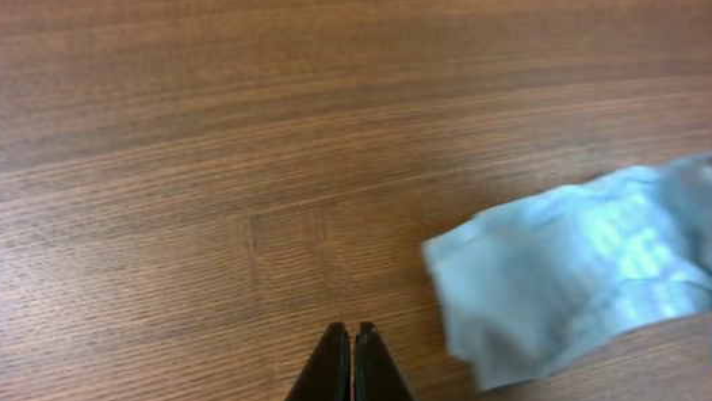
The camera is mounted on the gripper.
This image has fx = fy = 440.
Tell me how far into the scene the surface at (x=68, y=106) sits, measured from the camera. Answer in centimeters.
21.1
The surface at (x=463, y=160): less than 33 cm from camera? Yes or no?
Yes
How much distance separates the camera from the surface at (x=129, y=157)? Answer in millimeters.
214
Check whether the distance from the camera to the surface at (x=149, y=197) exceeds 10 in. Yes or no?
No
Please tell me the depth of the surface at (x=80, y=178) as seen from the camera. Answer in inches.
8.2
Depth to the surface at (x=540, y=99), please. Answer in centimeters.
27.3
